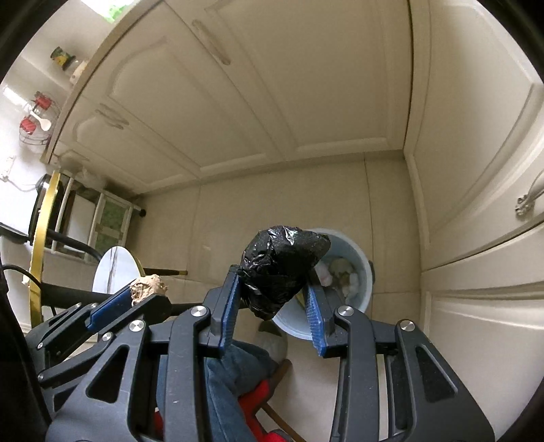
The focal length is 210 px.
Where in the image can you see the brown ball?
(147,287)

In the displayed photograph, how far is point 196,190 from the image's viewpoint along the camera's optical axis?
1015 mm

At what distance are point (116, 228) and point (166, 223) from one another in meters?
0.37

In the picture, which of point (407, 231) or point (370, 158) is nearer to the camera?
point (407, 231)

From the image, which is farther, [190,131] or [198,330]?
[190,131]

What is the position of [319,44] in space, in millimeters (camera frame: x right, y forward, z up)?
(106, 315, 364)

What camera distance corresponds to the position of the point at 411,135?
48.7 cm

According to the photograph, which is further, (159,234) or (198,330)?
(159,234)

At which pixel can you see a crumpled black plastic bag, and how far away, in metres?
(279, 268), 0.098 metres

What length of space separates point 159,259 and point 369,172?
107.4 cm

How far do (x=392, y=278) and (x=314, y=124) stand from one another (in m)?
0.53

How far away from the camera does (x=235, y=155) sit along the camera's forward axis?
75.6 centimetres

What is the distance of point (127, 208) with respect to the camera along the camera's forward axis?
1.10 meters

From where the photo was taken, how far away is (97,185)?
0.88 m

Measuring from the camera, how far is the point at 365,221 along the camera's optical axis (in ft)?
2.15

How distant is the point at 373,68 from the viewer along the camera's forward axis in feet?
1.12

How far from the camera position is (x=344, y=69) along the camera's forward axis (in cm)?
36.7

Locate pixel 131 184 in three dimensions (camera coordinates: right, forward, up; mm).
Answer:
(-787, 1002, 203)

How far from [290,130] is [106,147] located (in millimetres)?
760
